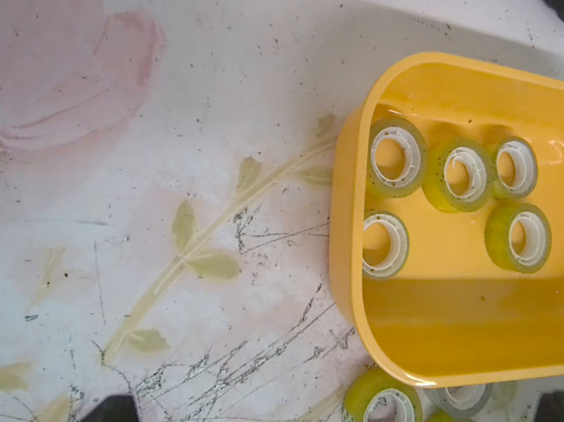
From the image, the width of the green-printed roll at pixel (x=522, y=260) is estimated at 0.049 meters.
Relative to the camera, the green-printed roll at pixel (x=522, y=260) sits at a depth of 0.300 meters.
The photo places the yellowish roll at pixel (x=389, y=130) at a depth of 0.267 meters.
